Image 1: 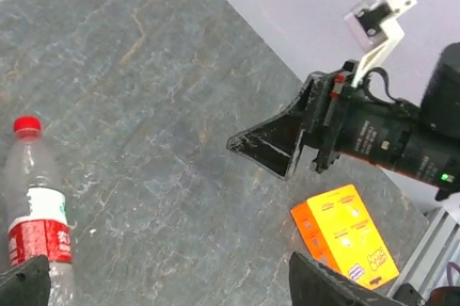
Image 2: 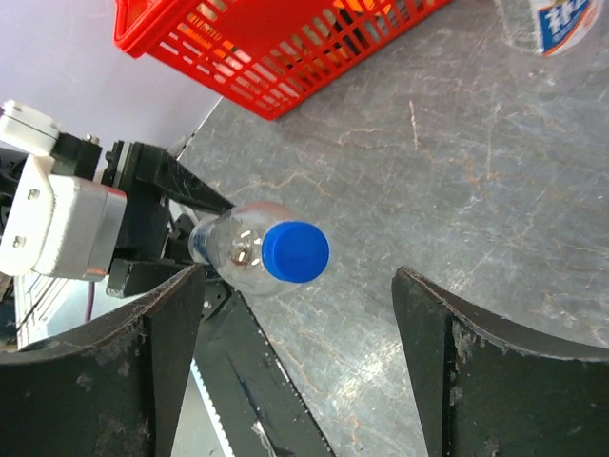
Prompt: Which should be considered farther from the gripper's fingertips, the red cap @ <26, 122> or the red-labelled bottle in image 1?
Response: red cap

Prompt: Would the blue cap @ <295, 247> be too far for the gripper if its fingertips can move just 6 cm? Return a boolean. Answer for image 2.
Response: False

